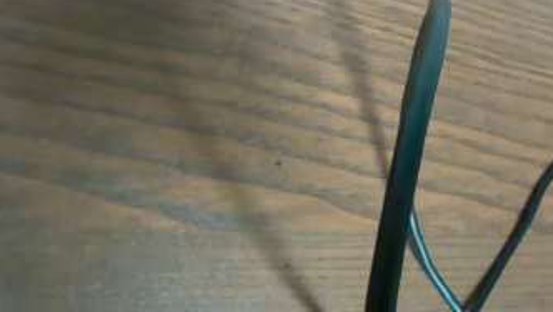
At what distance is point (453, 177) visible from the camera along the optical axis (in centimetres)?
25.4

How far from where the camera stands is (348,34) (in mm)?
249

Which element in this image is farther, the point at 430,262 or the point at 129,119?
the point at 430,262

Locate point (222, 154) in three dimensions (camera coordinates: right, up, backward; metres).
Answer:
(-0.020, 0.000, -0.222)

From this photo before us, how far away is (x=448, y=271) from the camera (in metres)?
0.245

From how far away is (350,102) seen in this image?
0.244 metres

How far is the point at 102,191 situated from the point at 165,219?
0.078ft

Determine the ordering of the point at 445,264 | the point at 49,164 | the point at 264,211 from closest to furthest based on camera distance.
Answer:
the point at 49,164 < the point at 264,211 < the point at 445,264

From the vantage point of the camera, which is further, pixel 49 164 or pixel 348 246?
pixel 348 246

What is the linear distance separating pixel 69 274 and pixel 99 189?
0.031 meters

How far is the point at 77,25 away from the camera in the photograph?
214 mm

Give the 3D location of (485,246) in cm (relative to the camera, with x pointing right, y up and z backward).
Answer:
(10.3, -4.4, -25.4)

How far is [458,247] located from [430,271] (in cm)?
2.2

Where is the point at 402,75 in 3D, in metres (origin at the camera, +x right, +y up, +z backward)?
(0.060, 0.038, -0.254)

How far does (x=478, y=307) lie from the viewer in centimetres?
24.6

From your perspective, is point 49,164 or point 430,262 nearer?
point 49,164

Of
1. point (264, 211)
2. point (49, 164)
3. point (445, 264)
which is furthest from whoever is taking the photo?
point (445, 264)

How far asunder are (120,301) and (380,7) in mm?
169

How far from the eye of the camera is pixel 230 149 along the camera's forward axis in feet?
0.734

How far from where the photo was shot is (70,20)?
0.213 metres

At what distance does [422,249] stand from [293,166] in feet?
0.232

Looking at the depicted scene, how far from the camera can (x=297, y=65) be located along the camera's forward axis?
0.781ft

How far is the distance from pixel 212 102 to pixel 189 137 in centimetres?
1.7
